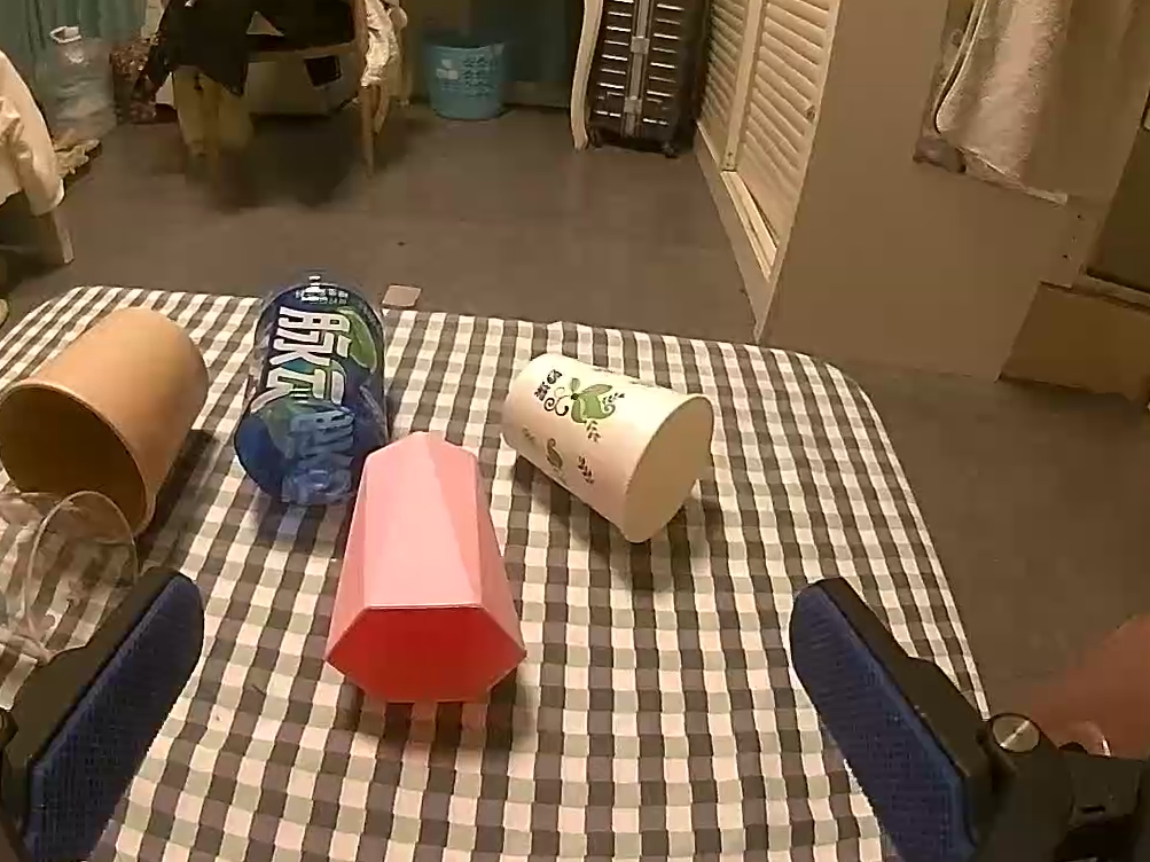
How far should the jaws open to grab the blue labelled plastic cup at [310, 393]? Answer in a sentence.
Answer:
The blue labelled plastic cup at [310, 393] has a width of 6 cm.
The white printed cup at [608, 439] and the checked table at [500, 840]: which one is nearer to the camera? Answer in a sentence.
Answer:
The white printed cup at [608, 439] and the checked table differ in depth, and the closer of them is the checked table.
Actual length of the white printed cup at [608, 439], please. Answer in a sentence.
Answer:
Measured along its longest side, the white printed cup at [608, 439] is about 10 cm.
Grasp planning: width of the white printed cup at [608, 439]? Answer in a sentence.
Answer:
The white printed cup at [608, 439] has a width of 6 cm.
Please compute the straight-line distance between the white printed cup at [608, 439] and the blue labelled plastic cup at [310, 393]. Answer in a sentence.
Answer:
Measured in 3D, the distance from the white printed cup at [608, 439] to the blue labelled plastic cup at [310, 393] is 13 cm.
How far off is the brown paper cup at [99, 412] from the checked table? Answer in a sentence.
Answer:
The brown paper cup at [99, 412] lies at a distance from the checked table of about 22 cm.
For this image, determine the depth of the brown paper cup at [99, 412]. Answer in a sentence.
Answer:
Relative to the camera, the brown paper cup at [99, 412] sits at a depth of 25 cm.
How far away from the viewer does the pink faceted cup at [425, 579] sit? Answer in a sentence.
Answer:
The range from the camera to the pink faceted cup at [425, 579] is 22 cm.
